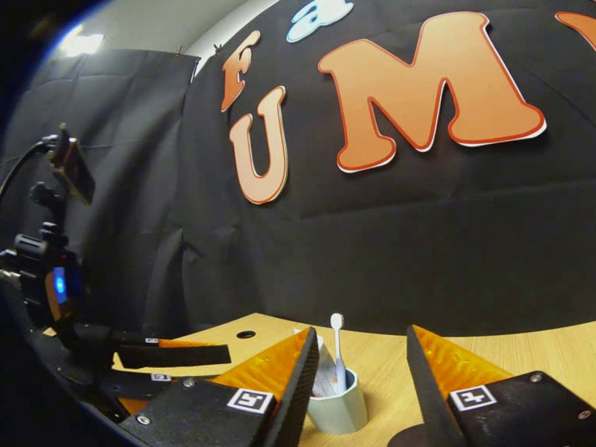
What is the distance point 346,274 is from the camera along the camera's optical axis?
1.622 ft

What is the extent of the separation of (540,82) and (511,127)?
4.01 inches

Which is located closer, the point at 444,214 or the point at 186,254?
the point at 444,214

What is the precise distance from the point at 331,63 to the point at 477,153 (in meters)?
0.347

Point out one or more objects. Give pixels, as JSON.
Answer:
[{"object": "dark round coaster", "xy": [412, 446]}]

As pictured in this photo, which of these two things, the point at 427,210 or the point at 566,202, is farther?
the point at 427,210

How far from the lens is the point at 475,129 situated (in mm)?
256

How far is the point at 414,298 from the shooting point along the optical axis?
39.7 cm

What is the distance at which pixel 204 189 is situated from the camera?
82.8 cm

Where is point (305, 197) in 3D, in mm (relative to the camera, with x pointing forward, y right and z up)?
(527, 15, 61)

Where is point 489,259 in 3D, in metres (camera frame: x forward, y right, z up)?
(0.287, 0.277, -0.063)

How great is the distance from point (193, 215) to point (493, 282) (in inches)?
34.96

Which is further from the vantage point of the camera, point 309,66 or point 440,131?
point 309,66

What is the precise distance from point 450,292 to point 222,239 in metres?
0.681

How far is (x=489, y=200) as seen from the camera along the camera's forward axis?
0.887ft

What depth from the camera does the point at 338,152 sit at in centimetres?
43.8

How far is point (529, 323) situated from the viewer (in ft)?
0.811

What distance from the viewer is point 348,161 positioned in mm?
426
